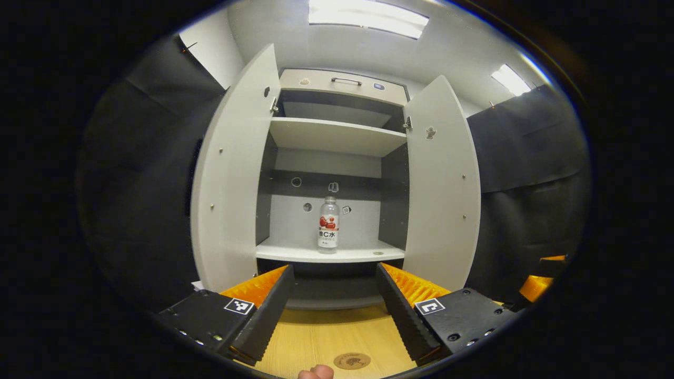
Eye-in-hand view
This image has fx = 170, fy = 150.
Q1. The spot at column 275, row 287 and the spot at column 451, row 197: which one is nearer to the camera?
A1. spot at column 275, row 287

Q2. which is deeper the spot at column 293, row 183 or the spot at column 316, row 131
A2. spot at column 293, row 183

Q3. how far away is the spot at column 308, row 196 from the camera in this shot
I need it in mm. Leave out the unit.
A3. 647

Q4. The spot at column 304, row 189 — depth (mm)? Leave out the unit.
A4. 645

Q5. Estimate the distance between the camera and the spot at column 381, row 106. I need it in mm. Leave out the unit.
A5. 532

